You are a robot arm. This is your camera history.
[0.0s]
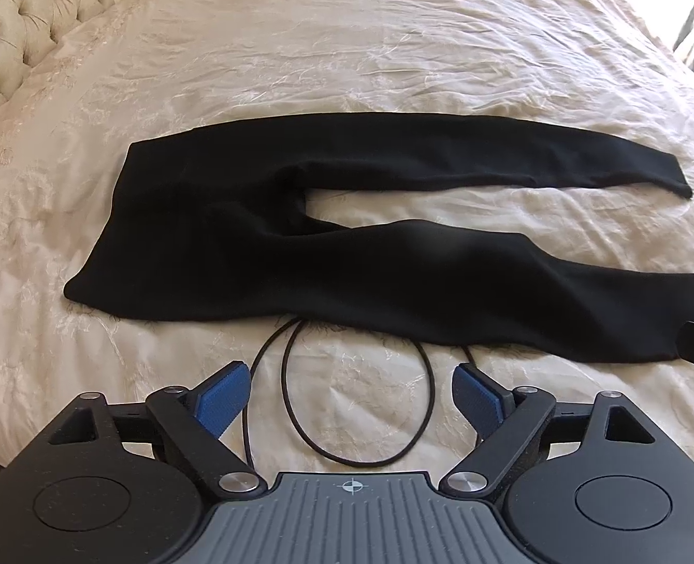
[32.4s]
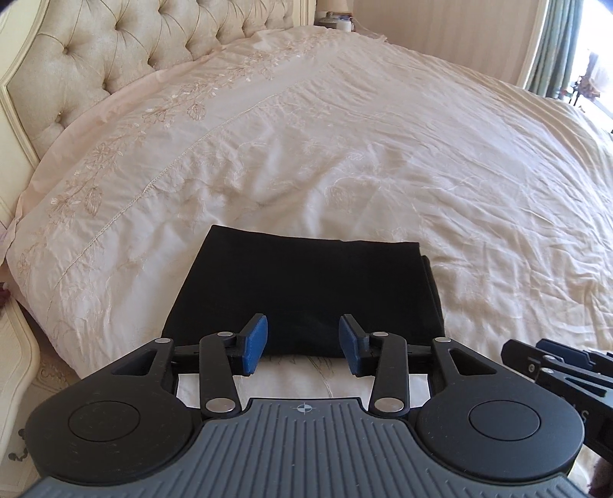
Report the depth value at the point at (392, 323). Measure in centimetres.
30.5

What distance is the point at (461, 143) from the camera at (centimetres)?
58.8

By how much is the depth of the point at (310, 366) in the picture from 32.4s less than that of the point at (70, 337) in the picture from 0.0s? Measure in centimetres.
5.6

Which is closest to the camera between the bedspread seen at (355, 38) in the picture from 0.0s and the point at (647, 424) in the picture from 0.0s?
point at (647, 424) in the picture from 0.0s

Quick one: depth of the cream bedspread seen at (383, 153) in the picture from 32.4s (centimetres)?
52.9

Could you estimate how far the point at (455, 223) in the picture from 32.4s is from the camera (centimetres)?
42.5

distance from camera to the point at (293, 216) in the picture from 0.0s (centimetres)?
39.9

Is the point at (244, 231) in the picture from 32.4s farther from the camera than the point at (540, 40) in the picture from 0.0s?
No.

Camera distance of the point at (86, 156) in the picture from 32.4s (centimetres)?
40.9

